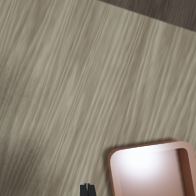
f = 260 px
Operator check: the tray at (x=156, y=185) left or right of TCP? Right
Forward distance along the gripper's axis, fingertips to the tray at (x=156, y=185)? 14.9 centimetres
